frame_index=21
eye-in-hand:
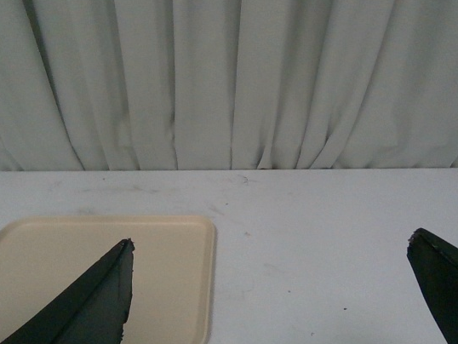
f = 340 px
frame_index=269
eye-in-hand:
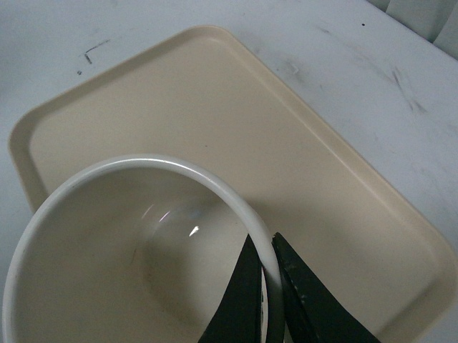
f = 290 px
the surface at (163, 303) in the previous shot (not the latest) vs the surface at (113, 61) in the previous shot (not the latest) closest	the surface at (163, 303) in the previous shot (not the latest)
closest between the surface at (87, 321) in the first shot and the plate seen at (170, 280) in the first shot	the surface at (87, 321) in the first shot
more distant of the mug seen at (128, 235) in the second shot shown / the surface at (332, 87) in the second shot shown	the surface at (332, 87) in the second shot shown
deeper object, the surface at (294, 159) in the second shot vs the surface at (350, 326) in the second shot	the surface at (294, 159) in the second shot
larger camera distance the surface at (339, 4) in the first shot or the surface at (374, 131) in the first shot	the surface at (374, 131) in the first shot
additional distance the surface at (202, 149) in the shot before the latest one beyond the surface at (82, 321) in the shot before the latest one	21.1 in
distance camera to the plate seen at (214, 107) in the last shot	9.9 in
